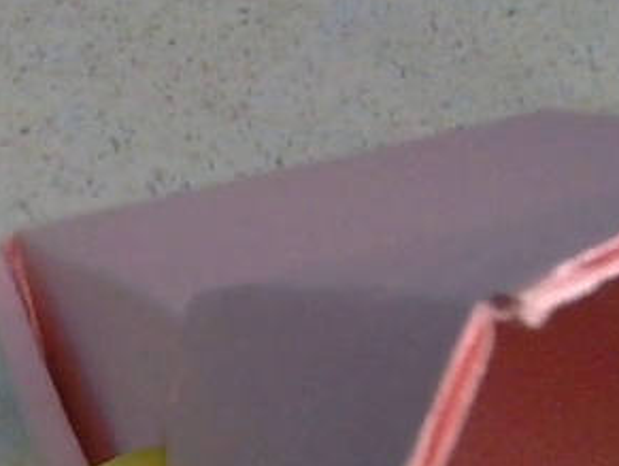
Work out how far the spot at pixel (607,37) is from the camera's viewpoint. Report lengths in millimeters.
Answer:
341
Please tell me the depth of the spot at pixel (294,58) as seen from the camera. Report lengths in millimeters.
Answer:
295
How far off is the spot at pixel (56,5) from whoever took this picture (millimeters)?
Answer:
298
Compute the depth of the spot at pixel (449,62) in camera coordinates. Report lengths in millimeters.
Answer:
308
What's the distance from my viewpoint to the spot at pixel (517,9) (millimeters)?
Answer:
349
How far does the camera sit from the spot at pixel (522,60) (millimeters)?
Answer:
317
